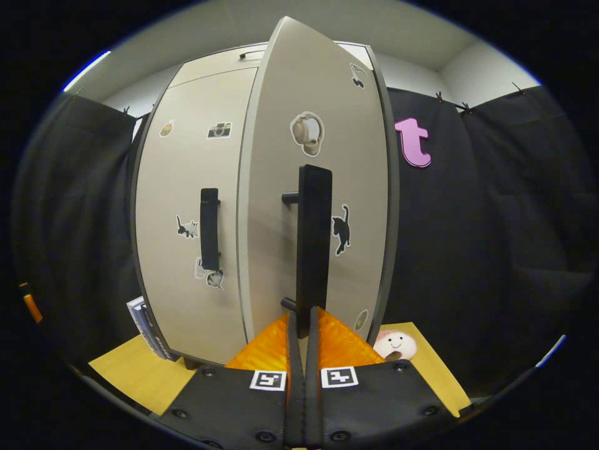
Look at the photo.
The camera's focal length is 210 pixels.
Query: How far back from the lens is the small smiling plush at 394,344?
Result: Estimated at 51.9 cm.
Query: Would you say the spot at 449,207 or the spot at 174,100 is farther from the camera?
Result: It would be the spot at 449,207.
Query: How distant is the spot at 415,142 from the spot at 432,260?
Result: About 65.1 cm, straight-line.
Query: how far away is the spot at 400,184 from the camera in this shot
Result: Somewhere near 80.3 cm.
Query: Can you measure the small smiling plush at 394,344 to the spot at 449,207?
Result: Best guess: 73.4 cm.
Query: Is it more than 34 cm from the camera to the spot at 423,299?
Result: Yes
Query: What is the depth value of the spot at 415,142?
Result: Somewhere near 77.5 cm.
